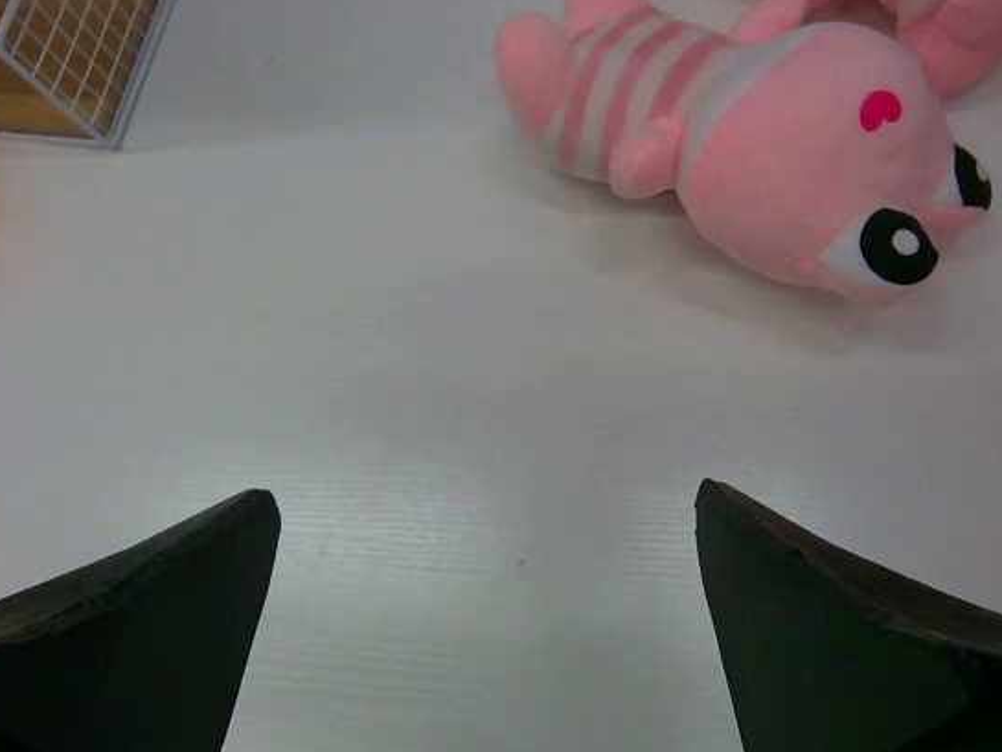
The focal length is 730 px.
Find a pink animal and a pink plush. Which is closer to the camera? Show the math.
Pink animal: pixel (806, 148), depth ~ 24.6 cm
Pink plush: pixel (960, 13), depth ~ 28.6 cm
Compare the depths: 24.6 < 28.6
Closer to the camera: pink animal
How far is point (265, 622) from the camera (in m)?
0.320
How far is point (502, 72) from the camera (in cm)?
29.3
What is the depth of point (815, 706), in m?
0.091
